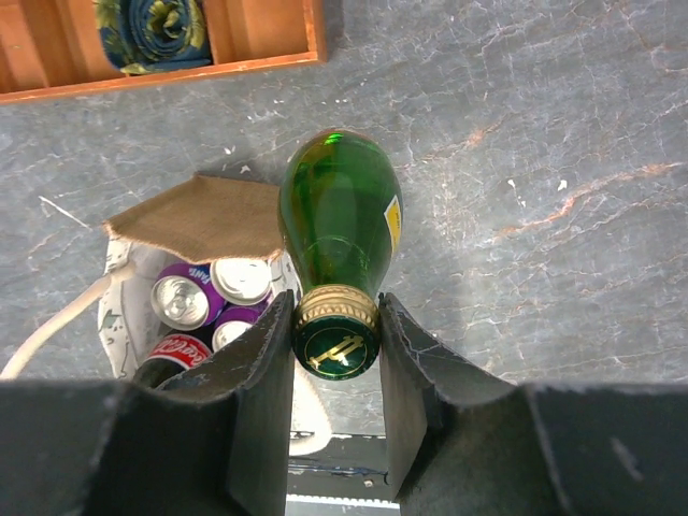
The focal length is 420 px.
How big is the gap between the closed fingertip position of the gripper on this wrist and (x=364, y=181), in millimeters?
58

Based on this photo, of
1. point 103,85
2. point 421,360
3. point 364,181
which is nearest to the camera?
point 421,360

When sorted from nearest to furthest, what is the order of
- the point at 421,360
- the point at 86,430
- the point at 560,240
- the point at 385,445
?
1. the point at 86,430
2. the point at 421,360
3. the point at 560,240
4. the point at 385,445

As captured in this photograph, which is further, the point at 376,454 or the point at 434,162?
the point at 376,454

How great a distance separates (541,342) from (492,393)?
448 millimetres

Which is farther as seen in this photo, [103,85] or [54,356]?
[54,356]

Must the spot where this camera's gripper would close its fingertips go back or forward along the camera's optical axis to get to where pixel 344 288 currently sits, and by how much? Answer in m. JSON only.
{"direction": "back", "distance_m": 0.019}

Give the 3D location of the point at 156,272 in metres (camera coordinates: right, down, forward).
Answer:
(-0.178, 0.013, 0.396)

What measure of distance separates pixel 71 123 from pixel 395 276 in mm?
385

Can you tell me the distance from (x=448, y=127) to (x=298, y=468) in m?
0.484

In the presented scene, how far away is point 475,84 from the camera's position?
37.8 cm

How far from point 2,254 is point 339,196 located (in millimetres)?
553

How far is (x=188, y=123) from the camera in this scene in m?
0.427

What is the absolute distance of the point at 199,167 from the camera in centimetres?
44.3

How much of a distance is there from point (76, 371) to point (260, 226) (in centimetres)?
41.2

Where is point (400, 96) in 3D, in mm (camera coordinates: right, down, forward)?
(53, -152, 391)

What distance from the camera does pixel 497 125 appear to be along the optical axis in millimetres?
388

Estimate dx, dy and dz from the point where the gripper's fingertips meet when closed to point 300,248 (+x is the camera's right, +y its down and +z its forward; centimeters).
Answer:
(-1.5, -2.1, 1.2)

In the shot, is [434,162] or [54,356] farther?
[54,356]

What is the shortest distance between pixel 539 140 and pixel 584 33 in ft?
0.299

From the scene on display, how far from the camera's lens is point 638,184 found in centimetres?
39.0

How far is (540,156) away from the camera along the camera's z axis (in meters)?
0.393

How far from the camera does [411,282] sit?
458mm

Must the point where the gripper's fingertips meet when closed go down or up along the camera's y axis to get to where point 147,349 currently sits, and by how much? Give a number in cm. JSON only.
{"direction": "down", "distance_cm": 7.0}

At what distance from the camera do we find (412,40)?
372 millimetres

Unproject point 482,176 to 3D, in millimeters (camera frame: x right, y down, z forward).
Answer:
(135, -80, 407)

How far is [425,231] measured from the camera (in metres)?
0.435
